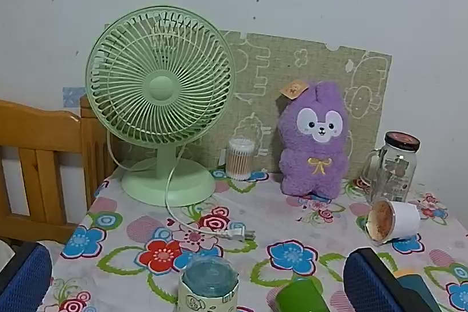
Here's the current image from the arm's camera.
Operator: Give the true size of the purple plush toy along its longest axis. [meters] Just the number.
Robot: 0.207
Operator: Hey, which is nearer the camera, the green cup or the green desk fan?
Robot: green cup
